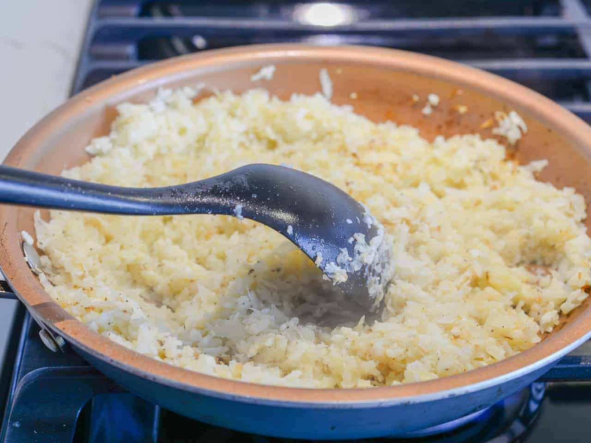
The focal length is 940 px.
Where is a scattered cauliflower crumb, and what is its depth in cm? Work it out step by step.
Location: (510, 126)
Opposite edges: (495, 113), (521, 136)
Span in the image = √((521 − 495)² + (136 − 113)²) = 35 px
True span ≈ 1.9 cm
Depth = focal length × true span ÷ span in the image = 940 × 1.9 ÷ 35 = 51.0 cm
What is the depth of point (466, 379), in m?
0.357
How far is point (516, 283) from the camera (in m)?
0.438
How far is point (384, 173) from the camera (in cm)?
49.6
